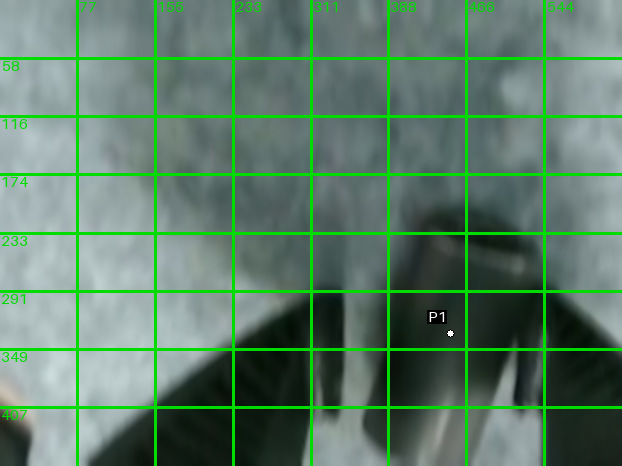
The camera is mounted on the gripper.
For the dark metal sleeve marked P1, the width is 1.8 cm.
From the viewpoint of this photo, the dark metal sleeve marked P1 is 10.8 cm away.
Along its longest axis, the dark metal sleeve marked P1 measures 3.7 cm.
